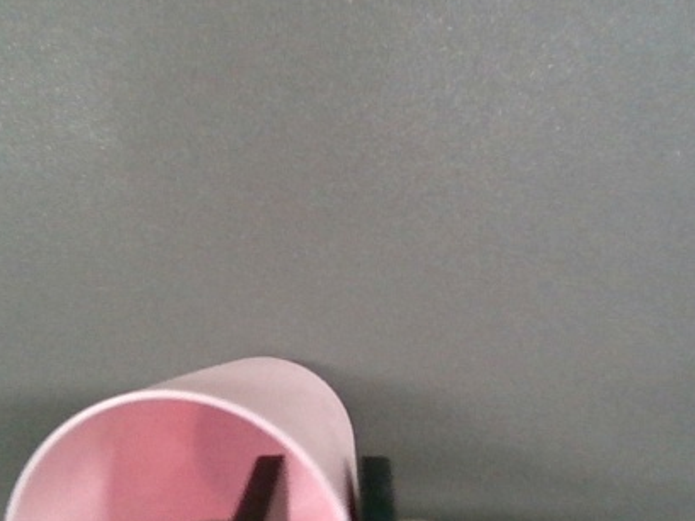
From where the camera sits, does pixel [367, 482] lie nearer than the cup at [211, 459]?
(a) No
(b) Yes
=> (b) Yes
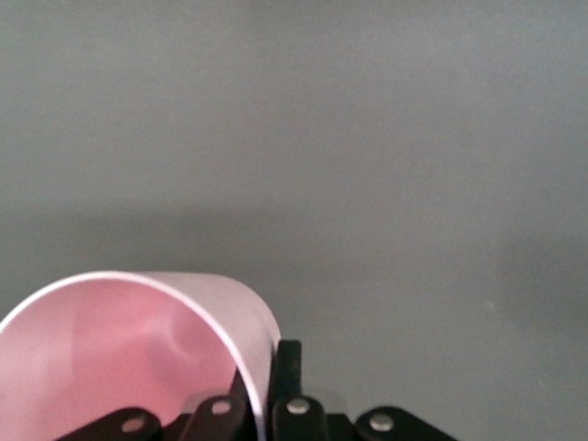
From where the camera sits, does pixel [287, 343] lie nearer than the pink cup at [116, 374]?
(a) Yes
(b) No
=> (a) Yes
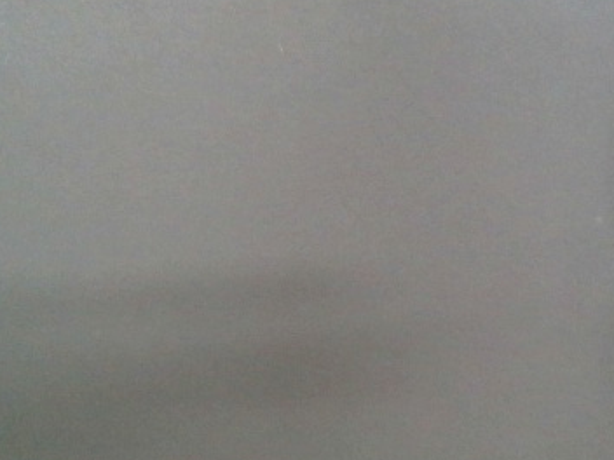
From where the camera sits, does pixel [189, 457] lie nearer than pixel [363, 155]?
(a) Yes
(b) No
=> (b) No
